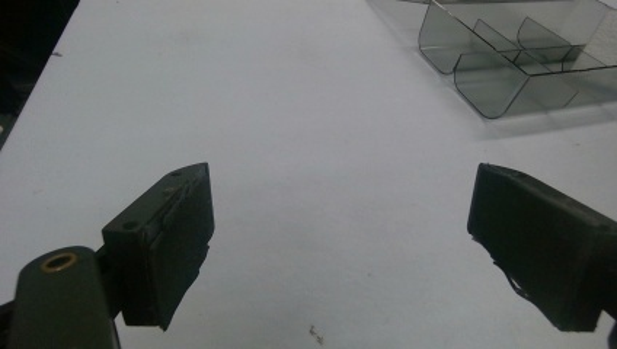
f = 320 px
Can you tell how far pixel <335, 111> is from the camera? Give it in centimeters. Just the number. 23.2
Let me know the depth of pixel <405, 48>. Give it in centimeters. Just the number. 30.5
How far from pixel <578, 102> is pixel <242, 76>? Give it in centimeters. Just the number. 26.2
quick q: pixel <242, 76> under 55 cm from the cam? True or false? true
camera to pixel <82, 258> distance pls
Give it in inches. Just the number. 2.4
